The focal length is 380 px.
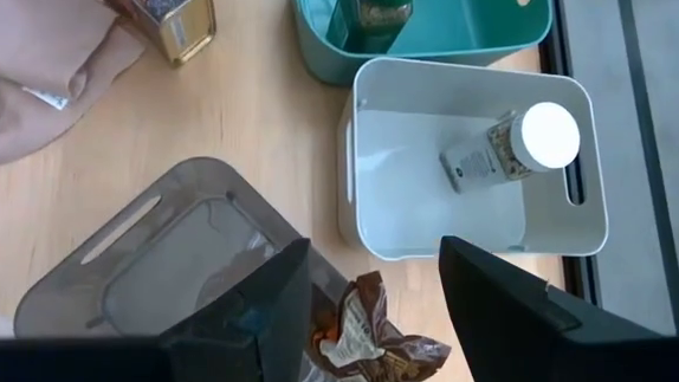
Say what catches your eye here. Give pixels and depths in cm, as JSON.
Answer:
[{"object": "brown sachet", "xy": [369, 340], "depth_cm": 22.7}, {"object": "green jar", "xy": [372, 11], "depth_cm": 26.2}, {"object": "white-capped jar", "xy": [511, 150], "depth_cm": 26.4}]

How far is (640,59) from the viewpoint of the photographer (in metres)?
1.62

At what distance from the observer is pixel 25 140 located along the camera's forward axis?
270 millimetres

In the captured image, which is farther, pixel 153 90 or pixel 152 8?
pixel 153 90

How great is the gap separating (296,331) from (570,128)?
24.9cm

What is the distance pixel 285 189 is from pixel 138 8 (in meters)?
0.16

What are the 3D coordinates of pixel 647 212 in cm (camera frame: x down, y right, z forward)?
(8.3, 119.3, 147.0)

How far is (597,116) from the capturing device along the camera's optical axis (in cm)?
150.0

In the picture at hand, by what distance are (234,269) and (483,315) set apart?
247 millimetres

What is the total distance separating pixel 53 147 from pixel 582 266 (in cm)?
45.9

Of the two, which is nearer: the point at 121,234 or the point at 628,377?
the point at 628,377

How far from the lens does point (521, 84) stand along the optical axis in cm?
30.9

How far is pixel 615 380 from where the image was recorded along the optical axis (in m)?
0.05

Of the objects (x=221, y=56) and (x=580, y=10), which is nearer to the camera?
(x=221, y=56)

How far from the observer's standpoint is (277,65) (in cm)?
33.4

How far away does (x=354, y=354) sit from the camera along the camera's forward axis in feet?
0.78

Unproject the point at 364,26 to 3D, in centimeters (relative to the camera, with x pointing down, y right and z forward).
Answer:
(-11.8, 1.8, 27.6)

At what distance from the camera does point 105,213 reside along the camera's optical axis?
283mm
